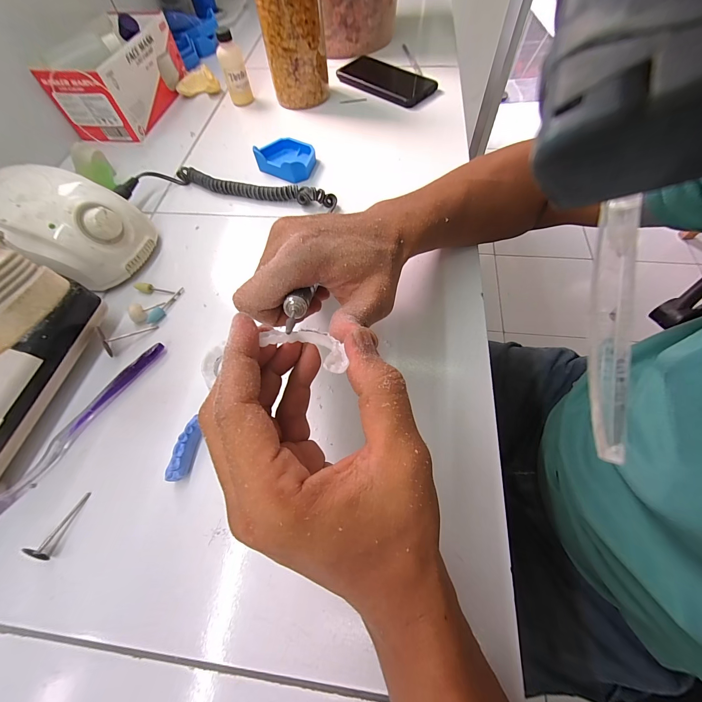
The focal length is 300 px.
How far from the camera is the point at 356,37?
0.544 meters

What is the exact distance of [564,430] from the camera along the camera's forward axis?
34.5cm

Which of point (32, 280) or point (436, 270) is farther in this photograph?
point (436, 270)

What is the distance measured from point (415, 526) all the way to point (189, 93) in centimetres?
71.2

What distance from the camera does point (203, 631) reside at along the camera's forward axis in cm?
19.6

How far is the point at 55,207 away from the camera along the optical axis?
286 millimetres

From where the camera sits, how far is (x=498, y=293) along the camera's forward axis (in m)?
1.206

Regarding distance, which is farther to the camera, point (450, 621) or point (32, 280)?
point (32, 280)

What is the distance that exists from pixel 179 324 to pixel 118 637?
0.788ft

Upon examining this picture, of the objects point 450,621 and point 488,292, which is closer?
point 450,621

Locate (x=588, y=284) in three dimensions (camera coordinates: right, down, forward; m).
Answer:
(0.897, -0.249, 1.144)

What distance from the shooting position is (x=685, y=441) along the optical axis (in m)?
0.242

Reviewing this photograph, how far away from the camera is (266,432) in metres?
0.127

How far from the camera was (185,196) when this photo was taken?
404mm

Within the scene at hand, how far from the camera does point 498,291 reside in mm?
1201

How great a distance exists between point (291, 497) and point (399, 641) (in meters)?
0.086

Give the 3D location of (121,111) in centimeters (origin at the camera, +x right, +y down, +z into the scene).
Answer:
(-32.6, -34.1, 43.2)

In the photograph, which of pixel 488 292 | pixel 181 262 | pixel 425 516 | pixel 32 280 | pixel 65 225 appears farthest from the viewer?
pixel 488 292

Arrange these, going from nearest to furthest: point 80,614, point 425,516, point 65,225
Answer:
point 425,516
point 80,614
point 65,225

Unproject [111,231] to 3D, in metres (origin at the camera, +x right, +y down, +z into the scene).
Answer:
(-0.236, -0.118, 0.300)

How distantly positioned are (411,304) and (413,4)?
3.078 feet

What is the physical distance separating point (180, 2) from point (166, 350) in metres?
0.792

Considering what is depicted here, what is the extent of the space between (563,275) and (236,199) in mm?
1217
